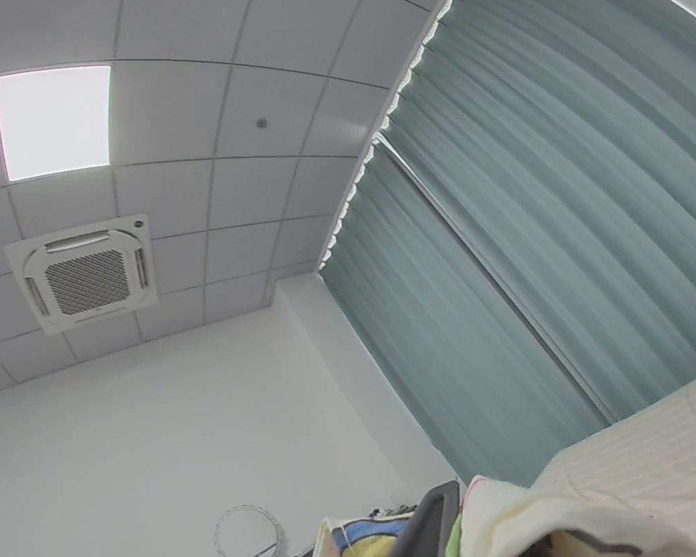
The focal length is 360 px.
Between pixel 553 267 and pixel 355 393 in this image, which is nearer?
pixel 553 267

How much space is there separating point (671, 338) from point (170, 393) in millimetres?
3600

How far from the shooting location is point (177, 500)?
95.25 inches

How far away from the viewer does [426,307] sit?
260.1cm

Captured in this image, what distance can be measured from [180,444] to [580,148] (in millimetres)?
3431

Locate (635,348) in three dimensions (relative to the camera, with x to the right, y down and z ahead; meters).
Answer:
(1.422, 0.349, 1.378)

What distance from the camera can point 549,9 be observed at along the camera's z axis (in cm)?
141.9

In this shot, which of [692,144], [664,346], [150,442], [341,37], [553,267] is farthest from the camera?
[150,442]

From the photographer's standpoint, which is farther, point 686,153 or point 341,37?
point 341,37

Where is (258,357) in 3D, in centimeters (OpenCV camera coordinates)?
(-86.0, 73.1, 340.9)

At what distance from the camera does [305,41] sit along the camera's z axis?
187.5 centimetres

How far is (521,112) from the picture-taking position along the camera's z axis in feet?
5.579

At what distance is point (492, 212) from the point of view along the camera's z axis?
6.481ft

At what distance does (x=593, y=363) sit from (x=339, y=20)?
242.6cm

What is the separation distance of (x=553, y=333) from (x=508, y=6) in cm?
192.8

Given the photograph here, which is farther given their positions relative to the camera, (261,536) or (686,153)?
(261,536)

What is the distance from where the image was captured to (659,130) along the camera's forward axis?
1.128 metres

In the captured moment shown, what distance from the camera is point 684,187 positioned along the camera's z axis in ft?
3.552

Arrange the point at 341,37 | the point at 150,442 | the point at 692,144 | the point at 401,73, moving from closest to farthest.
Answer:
1. the point at 692,144
2. the point at 341,37
3. the point at 401,73
4. the point at 150,442

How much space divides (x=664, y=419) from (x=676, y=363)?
20.96 inches

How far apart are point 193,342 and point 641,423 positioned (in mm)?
3479

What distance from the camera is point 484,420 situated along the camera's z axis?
2336 millimetres

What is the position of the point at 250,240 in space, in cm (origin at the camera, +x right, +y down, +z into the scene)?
(-79.6, -30.9, 297.8)
